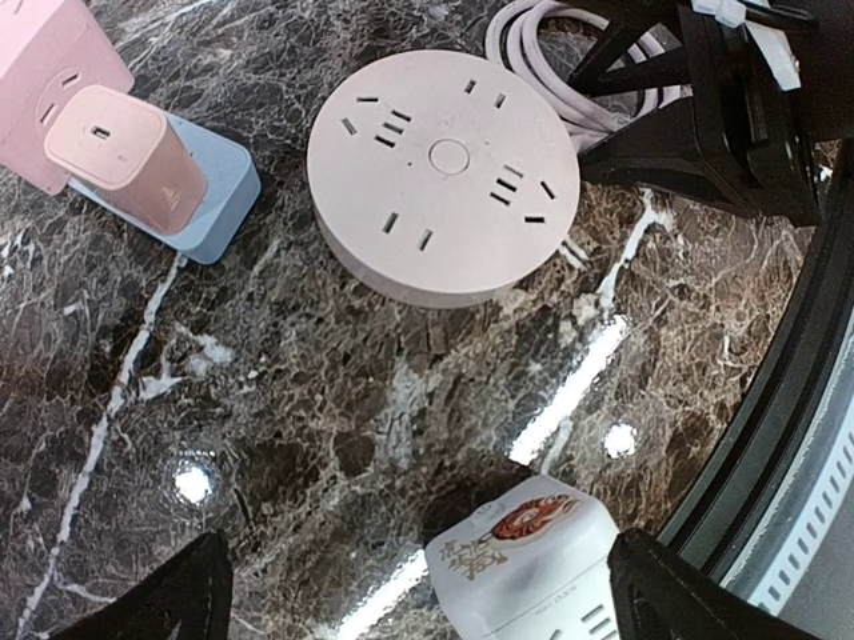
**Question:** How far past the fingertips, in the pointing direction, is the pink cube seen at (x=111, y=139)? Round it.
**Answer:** ~0.05m.

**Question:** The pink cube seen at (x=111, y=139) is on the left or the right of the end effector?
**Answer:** Left.

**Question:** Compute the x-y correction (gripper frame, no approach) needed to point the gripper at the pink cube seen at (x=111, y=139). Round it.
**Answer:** 0.09m to the left; 0.09m up.

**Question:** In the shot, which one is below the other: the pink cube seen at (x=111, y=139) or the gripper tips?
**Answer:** The gripper tips.

